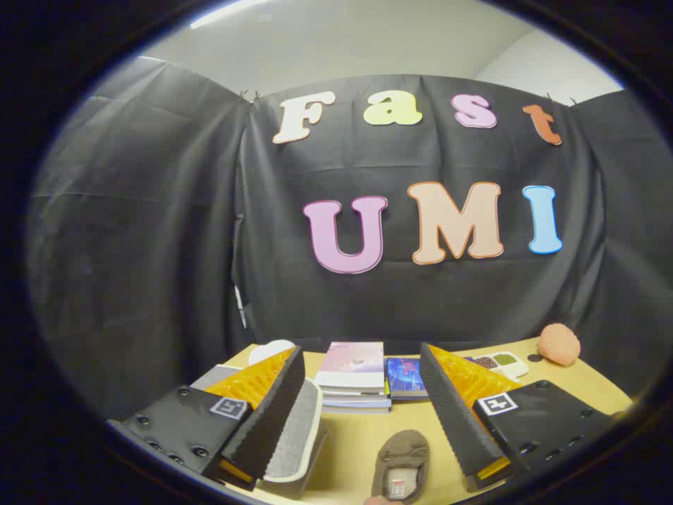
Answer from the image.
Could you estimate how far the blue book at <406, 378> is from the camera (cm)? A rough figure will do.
46

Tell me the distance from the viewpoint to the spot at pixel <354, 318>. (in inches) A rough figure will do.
33

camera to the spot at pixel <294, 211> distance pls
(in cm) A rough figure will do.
89

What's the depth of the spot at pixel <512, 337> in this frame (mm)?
648

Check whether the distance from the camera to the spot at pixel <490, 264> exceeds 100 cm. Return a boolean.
false

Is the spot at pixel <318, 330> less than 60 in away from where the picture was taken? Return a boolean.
true

